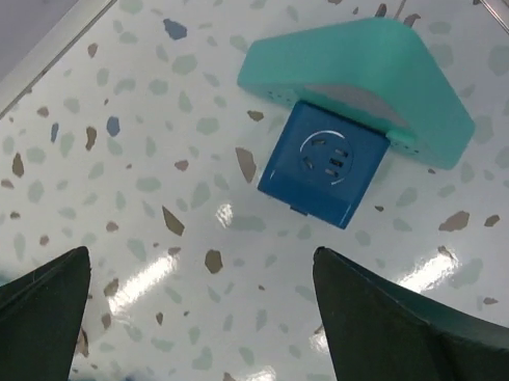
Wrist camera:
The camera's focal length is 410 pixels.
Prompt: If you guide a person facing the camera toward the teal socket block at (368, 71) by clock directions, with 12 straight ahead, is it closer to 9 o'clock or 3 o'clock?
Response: 9 o'clock

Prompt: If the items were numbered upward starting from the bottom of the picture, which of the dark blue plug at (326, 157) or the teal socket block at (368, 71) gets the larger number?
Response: the teal socket block

